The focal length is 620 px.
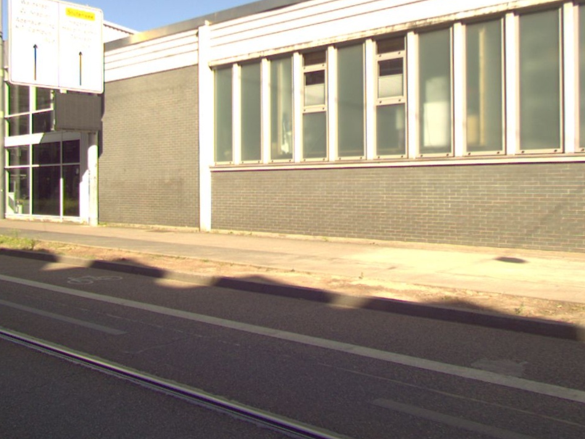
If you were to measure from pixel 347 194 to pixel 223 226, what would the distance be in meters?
4.07

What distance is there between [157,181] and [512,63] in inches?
420

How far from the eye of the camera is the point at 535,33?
37.6 ft

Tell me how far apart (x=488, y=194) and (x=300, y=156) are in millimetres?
4682

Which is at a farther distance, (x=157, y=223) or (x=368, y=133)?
(x=157, y=223)

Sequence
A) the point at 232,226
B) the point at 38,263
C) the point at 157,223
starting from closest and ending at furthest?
the point at 38,263 → the point at 232,226 → the point at 157,223

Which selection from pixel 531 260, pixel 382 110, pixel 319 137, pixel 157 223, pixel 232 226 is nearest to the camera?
pixel 531 260

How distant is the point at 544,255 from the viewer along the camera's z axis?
11471mm

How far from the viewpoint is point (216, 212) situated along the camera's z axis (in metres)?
16.7

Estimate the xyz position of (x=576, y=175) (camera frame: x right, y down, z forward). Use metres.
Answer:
(4.97, -0.76, 11.07)

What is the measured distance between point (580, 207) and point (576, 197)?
201 mm

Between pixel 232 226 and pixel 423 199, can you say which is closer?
pixel 423 199

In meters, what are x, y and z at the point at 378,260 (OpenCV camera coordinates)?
(1.56, 0.72, 11.41)

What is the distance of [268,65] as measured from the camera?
1540 cm

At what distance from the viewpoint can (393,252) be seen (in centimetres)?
1271

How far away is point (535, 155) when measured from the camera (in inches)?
455

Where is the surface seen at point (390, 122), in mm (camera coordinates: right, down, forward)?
(2119, -2056, 13436)

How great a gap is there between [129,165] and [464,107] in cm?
1088

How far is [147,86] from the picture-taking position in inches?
725

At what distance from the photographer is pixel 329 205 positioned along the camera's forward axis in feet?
47.1

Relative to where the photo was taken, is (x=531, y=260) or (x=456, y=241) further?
(x=456, y=241)

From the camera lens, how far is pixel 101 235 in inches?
709

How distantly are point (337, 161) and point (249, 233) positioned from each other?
3227 mm
